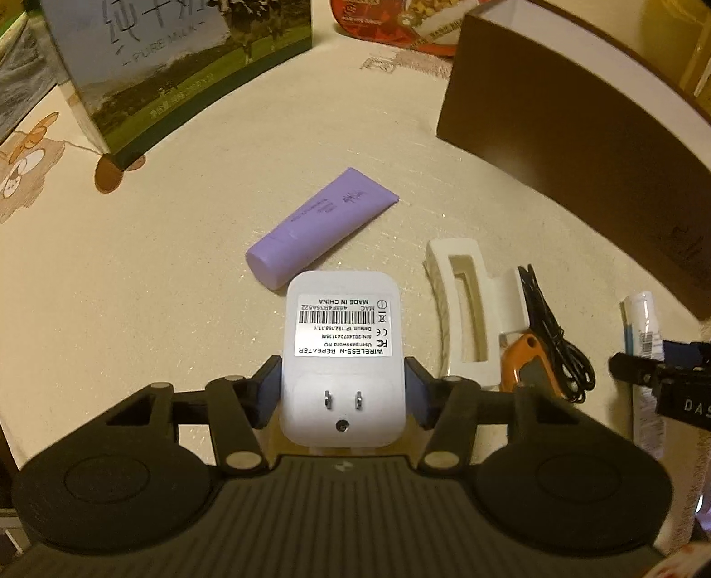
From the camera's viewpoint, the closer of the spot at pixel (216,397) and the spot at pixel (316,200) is the spot at pixel (216,397).
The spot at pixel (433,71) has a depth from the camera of 320 mm.
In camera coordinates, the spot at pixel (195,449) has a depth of 153 mm.
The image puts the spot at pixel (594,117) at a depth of 163 mm.
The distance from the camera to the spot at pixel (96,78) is 159 mm.
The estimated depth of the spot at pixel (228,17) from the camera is 219 mm.
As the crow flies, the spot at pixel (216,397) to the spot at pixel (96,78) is 255 mm.
